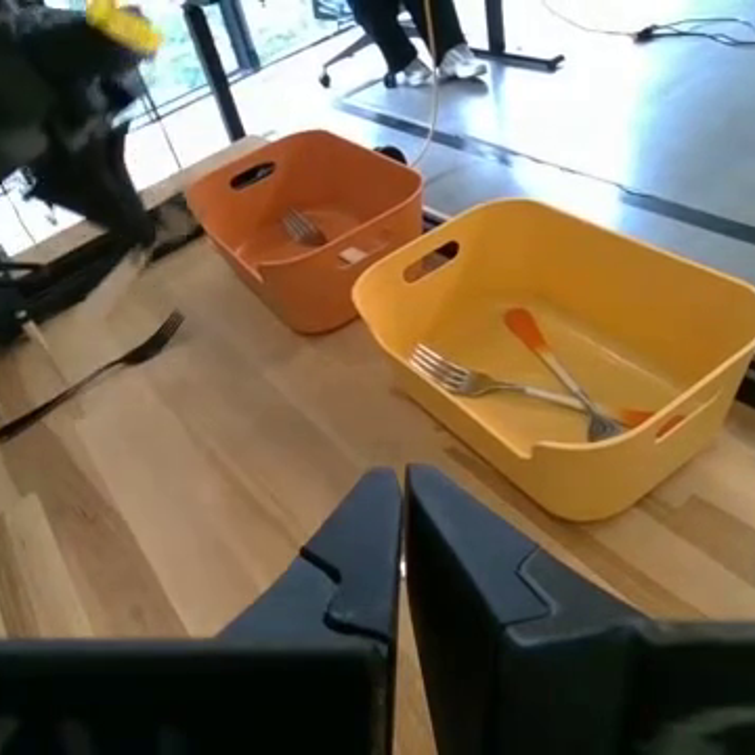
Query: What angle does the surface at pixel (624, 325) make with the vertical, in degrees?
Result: ~6 degrees
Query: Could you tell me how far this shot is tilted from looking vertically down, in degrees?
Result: ~49 degrees
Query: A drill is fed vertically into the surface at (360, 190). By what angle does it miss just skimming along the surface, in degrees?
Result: ~8 degrees
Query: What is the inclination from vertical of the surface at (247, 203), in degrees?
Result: ~17 degrees
